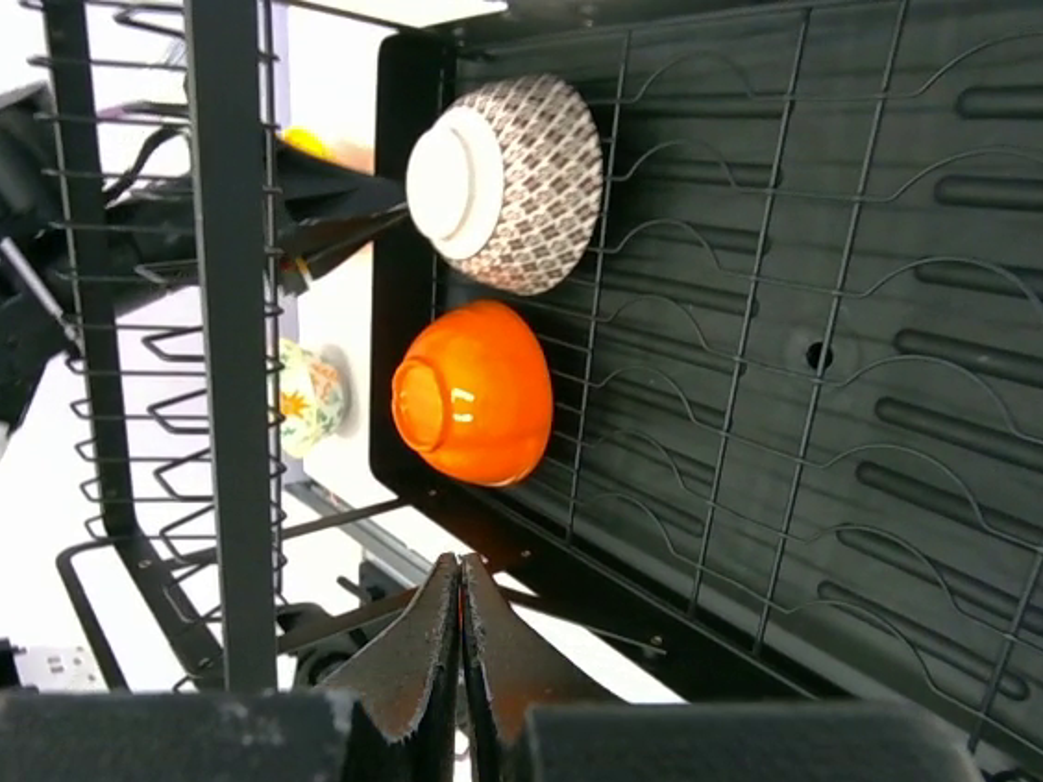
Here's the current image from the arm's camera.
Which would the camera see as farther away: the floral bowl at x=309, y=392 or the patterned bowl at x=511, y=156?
the floral bowl
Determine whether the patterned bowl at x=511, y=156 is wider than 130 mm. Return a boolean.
false
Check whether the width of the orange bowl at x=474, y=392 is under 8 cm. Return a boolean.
false
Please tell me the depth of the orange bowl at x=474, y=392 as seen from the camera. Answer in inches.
roughly 16.3 in
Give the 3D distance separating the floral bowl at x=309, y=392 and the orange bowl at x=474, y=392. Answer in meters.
roughly 0.357 m
